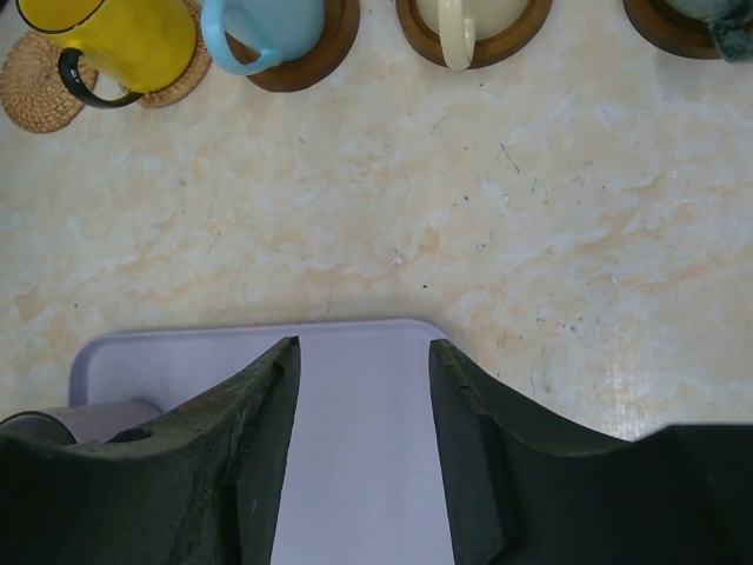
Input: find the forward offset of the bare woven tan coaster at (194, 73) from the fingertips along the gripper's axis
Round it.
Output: 0.29 meters.
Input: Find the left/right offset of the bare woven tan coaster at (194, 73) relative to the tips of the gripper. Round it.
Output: Left by 0.14 meters.
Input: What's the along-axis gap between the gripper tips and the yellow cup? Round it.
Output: 0.26 meters.
